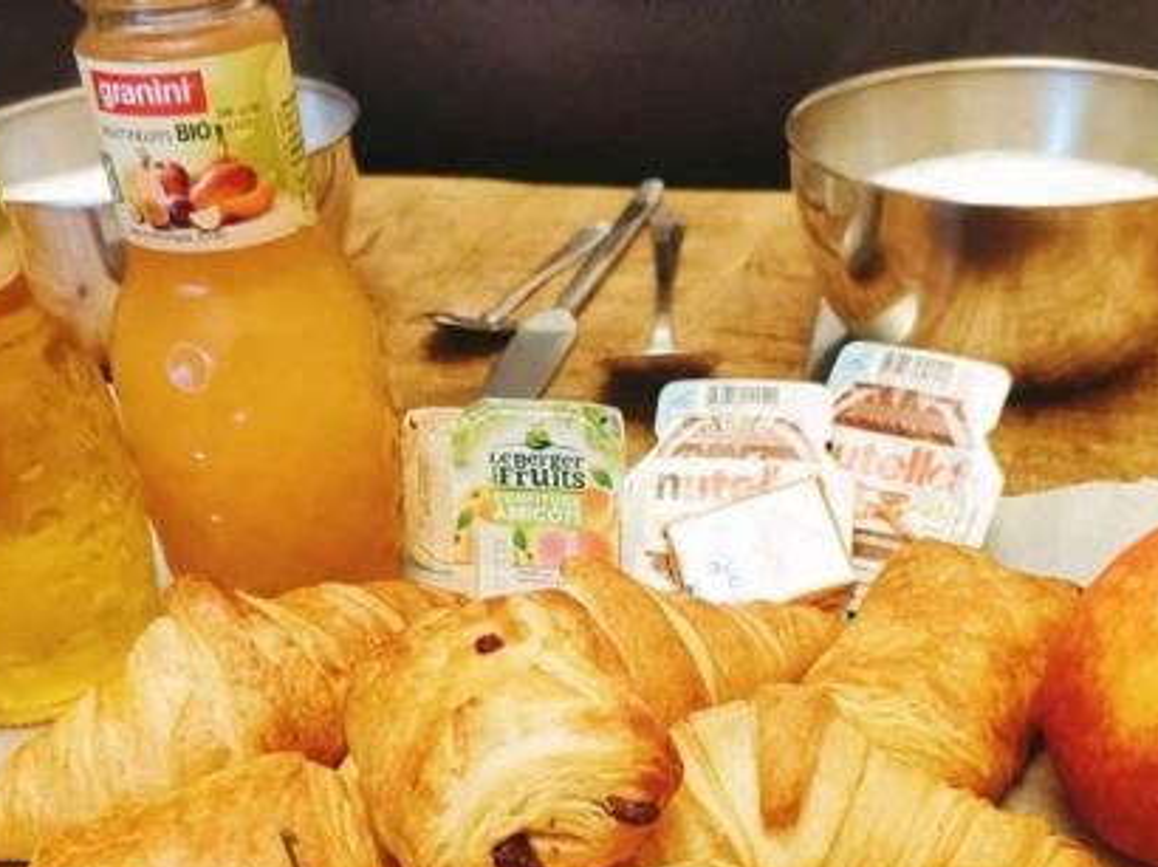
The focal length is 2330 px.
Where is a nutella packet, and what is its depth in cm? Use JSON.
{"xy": [916, 447], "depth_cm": 62.9}
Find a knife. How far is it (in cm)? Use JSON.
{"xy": [560, 317], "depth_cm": 72.7}
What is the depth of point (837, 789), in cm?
50.4
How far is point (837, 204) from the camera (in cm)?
67.3
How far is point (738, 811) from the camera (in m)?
0.505
